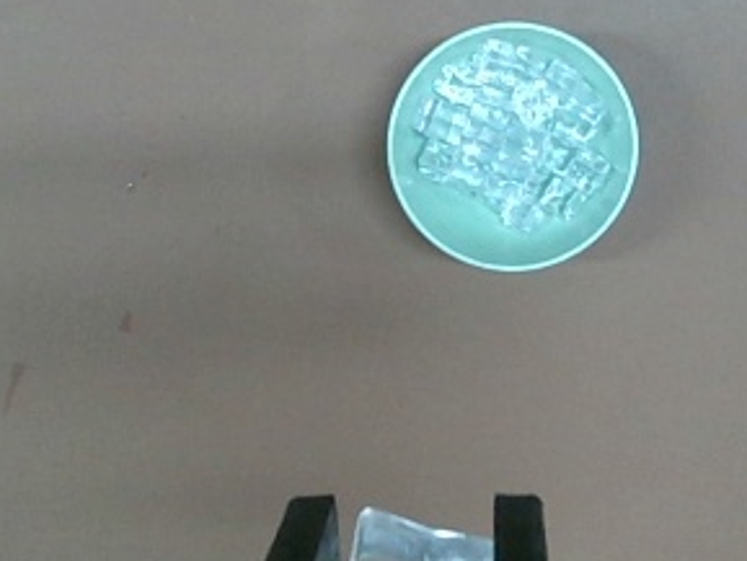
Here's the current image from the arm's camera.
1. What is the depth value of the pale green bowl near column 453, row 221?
56.5 cm.
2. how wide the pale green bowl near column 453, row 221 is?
I'd say 13.5 cm.
